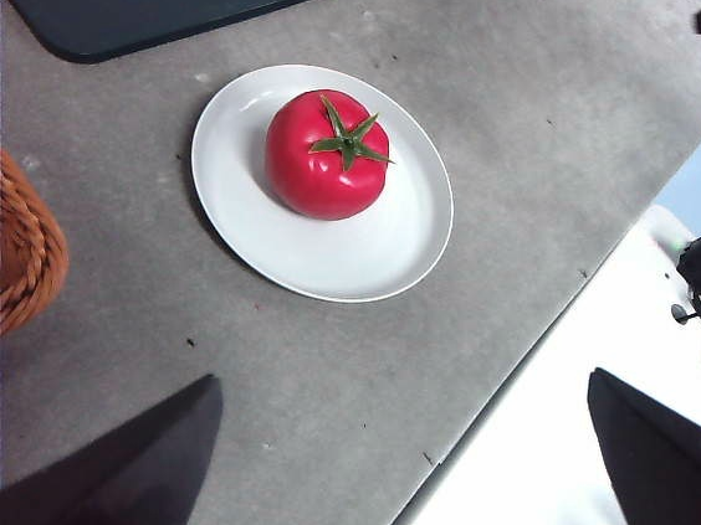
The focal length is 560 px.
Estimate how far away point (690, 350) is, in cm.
50.5
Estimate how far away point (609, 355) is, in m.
0.46
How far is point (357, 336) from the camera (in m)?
0.37
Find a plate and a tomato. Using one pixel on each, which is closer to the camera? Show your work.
Plate: at (387, 245), depth ≈ 40.7 cm
Tomato: at (326, 155), depth ≈ 35.2 cm
Depths: 35.2 < 40.7
Closer to the camera: tomato
